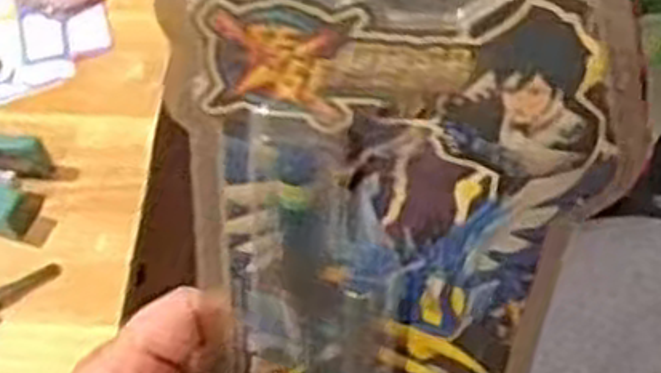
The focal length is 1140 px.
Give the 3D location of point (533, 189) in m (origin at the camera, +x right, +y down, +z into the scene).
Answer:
(0.066, 0.001, 0.364)

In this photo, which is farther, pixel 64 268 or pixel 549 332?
pixel 549 332

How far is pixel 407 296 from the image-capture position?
0.392 meters

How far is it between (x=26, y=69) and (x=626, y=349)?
55.3 cm

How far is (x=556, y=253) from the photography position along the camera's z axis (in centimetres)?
38.4

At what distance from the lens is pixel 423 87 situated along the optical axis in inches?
13.54

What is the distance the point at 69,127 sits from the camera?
2.463ft

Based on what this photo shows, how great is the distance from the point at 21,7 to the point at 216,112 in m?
0.479

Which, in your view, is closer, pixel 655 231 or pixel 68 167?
pixel 68 167

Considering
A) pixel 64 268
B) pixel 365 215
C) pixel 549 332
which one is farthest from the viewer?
pixel 549 332

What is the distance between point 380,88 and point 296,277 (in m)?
0.075

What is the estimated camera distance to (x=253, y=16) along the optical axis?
1.093 ft

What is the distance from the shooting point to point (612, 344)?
0.986m

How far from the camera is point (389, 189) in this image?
366 mm

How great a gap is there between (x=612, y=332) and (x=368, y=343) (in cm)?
63.9

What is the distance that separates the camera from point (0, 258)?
0.687 metres

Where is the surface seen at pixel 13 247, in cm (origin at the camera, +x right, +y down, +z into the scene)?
(-18.6, 3.6, 69.1)

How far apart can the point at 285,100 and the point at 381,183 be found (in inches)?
1.66

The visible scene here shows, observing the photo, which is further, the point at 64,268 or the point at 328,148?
the point at 64,268

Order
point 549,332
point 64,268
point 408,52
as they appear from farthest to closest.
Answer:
point 549,332 > point 64,268 > point 408,52

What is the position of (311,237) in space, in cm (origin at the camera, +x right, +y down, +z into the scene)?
(-0.6, 1.7, 37.4)

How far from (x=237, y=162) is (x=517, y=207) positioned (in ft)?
0.300

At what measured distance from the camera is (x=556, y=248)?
1.256 ft
